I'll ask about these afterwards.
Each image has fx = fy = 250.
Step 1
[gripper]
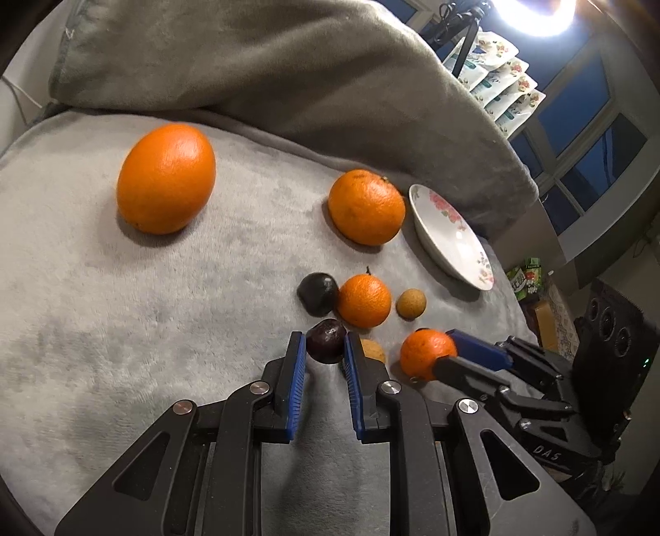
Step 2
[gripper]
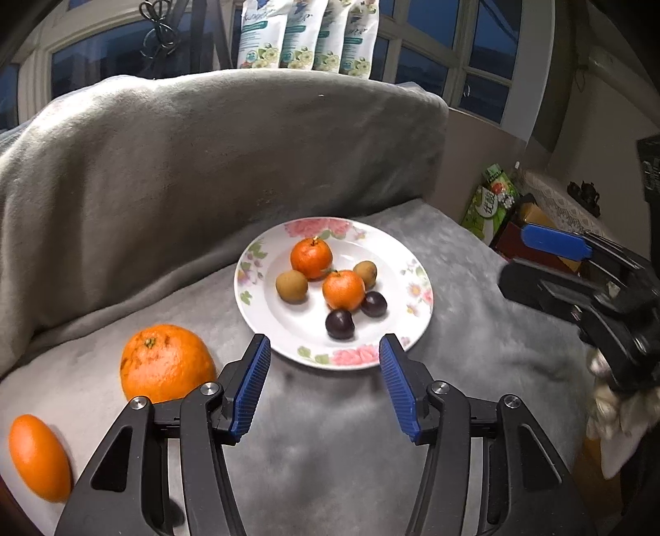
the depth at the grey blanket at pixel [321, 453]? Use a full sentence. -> The picture puts the grey blanket at pixel [321, 453] at a depth of 140 mm.
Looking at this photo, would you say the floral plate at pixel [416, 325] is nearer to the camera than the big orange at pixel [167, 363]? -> no
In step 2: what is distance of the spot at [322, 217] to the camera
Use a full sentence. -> The distance between the camera and the spot at [322, 217] comes out to 281 mm.
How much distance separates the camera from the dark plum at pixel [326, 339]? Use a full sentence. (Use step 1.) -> The dark plum at pixel [326, 339] has a depth from the camera of 122 mm.
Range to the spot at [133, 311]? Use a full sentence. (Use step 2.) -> The range from the camera to the spot at [133, 311] is 200 mm.
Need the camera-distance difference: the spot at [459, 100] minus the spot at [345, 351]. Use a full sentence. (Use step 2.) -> The additional distance from the camera to the spot at [459, 100], beyond the spot at [345, 351], is 1183 mm.
